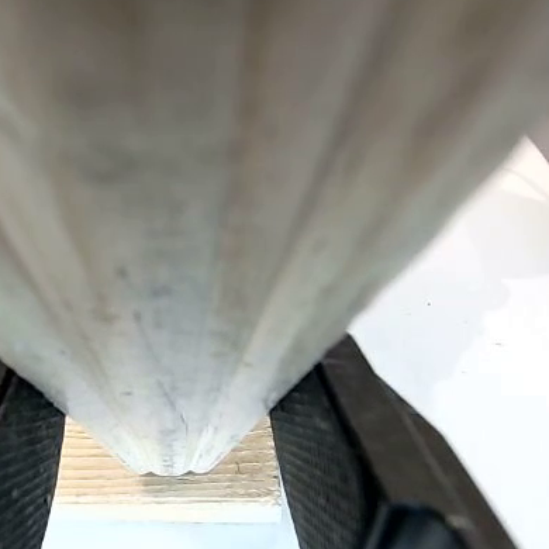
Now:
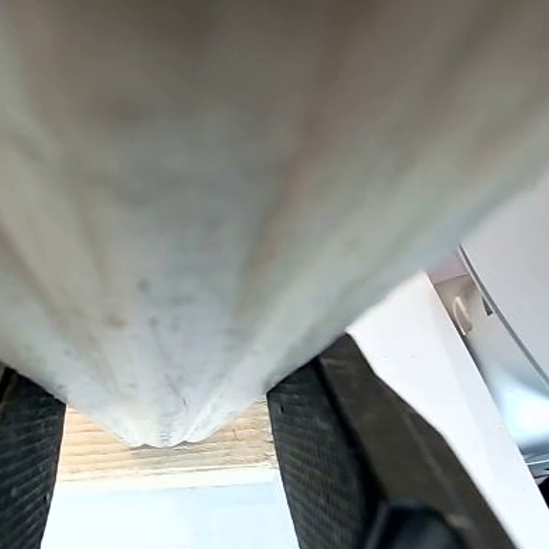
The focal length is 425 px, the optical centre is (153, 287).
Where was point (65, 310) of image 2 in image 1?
moved
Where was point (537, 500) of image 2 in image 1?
out of view
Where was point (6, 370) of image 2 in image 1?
on the gripper
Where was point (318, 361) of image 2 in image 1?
on the gripper
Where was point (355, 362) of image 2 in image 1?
on the gripper
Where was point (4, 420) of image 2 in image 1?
on the gripper
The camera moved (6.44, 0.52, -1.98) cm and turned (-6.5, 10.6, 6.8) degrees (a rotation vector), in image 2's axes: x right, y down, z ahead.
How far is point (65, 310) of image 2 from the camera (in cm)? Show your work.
Match in image 1: it moved, so can't triangulate
Depth by eye ~ 5.7 cm
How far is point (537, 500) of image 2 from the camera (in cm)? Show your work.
Match in image 1: out of view, so can't triangulate
Depth by eye ~ 19.6 cm
